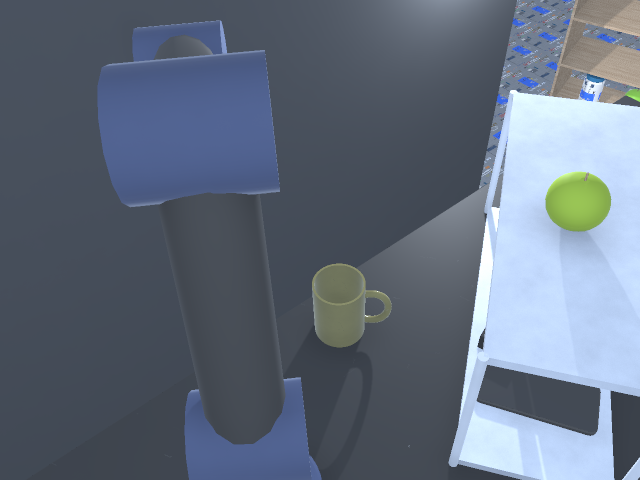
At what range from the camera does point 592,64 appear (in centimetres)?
209.0

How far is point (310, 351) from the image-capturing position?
876 mm

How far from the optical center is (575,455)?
74.7cm

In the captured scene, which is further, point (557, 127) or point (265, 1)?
point (265, 1)

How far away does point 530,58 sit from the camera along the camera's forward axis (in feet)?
9.053

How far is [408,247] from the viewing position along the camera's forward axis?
1.005 metres

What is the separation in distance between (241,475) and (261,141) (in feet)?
1.058

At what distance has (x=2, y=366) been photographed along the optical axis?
1.049 meters

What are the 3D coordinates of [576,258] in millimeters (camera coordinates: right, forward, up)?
(276, 666, -20)

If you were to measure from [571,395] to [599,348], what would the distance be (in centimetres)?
23.3

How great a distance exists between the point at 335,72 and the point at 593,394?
0.702m

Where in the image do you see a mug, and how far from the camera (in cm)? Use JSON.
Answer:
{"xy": [347, 316], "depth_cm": 82.8}

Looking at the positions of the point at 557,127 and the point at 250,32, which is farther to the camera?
the point at 250,32

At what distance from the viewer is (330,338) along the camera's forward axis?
86.7 centimetres

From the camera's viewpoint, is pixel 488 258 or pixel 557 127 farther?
pixel 488 258

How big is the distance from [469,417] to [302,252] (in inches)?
31.41

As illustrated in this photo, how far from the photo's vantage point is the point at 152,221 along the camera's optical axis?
42.42 inches

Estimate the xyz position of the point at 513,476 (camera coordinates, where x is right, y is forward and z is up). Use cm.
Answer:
(23.1, 74.1, -28.3)
